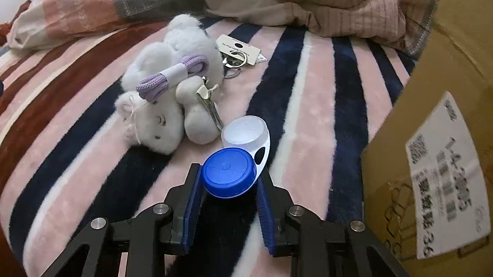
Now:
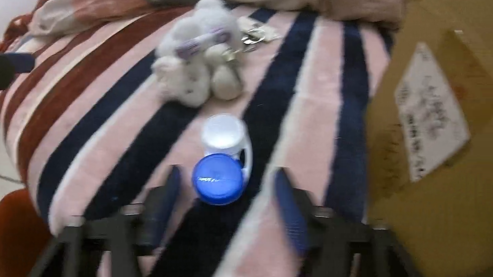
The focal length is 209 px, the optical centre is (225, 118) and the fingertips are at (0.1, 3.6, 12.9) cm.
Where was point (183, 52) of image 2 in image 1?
[147, 90]
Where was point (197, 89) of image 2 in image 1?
[167, 134]
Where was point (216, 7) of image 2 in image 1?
[191, 28]
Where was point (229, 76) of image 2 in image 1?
[204, 117]
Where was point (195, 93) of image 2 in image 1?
[165, 139]
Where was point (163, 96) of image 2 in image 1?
[128, 141]
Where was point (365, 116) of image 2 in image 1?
[363, 158]
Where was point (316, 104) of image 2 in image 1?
[307, 147]
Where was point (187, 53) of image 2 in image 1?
[153, 92]
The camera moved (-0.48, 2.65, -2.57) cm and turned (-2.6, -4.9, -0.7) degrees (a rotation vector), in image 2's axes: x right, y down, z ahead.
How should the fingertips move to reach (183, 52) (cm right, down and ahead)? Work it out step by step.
Match in image 1: (147, 90)
Lens distortion: too large to triangulate
Depth by eye: about 14.9 cm
Right of the camera: about -3.1 cm
Down from the camera: about -4.9 cm
From the fingertips = (right, down, depth) - fingertips = (-3.1, -4.9, 14.9) - (0.1, 3.6, 12.9) = (-3.2, -8.5, 2.0) cm
If I closed now, would that point be between the fingertips? no
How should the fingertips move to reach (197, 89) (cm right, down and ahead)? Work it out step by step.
Match in image 1: (167, 134)
Lens distortion: small
Without the rotation = (167, 134) rotated by (2.6, 4.9, 0.7) degrees = (186, 124)
Shift in y = 124 - 89 = 35 px
Pixels from centre = 124 - 118 = 6 px
Depth = (focal length * move down - pixels from centre * move ahead) / shift = (209 * 2.65 - 6 * (-2.57)) / 35 = (553.85 - (-15.42)) / 35 = 569.27 / 35 = 16.3 cm
Right of the camera = (x - centre x) * depth / focal length = (197 - 225) * 16.3 / 209 = -2.2 cm
Down from the camera = (y - centre y) * depth / focal length = (89 - 118) * 16.3 / 209 = -2.3 cm
From the fingertips = (right, down, depth) - fingertips = (-2.2, -2.3, 16.3) - (0.1, 3.6, 12.9) = (-2.3, -5.9, 3.4) cm
If I closed now, would that point be between the fingertips? no
